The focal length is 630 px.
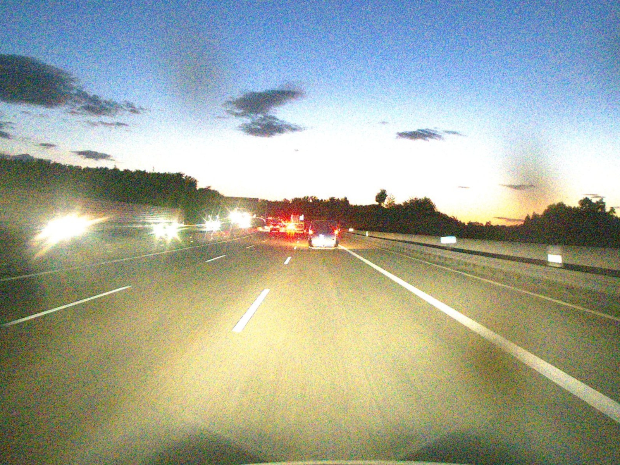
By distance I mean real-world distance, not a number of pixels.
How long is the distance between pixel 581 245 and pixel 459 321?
8092 millimetres

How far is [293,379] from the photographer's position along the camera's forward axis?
6433 mm

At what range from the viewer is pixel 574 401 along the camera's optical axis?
18.7 ft

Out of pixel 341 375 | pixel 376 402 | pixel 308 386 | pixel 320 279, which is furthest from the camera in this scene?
pixel 320 279

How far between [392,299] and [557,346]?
5686 millimetres

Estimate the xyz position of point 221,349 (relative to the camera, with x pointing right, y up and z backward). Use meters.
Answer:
(-1.13, -1.42, -8.02)

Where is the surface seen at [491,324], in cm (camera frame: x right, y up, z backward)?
(301, -146, -1030)

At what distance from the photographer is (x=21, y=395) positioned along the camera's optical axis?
569cm

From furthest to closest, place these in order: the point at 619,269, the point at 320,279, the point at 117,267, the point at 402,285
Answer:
the point at 117,267
the point at 320,279
the point at 402,285
the point at 619,269

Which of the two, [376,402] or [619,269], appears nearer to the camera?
[376,402]

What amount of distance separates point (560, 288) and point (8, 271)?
16151mm

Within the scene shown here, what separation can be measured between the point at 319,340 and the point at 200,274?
39.0 feet

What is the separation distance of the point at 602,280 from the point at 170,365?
32.2 feet

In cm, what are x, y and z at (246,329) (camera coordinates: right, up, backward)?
(-95, -139, -945)

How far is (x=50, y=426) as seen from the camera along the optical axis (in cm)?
489

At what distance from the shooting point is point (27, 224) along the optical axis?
64.9 m

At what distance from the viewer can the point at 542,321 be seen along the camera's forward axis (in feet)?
35.1

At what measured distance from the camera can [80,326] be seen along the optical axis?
961cm

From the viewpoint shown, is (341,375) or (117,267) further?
(117,267)

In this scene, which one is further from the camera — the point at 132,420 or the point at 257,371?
the point at 257,371

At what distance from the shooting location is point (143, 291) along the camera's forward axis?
48.4 feet

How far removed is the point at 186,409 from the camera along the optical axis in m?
5.33

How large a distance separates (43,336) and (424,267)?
18537 mm
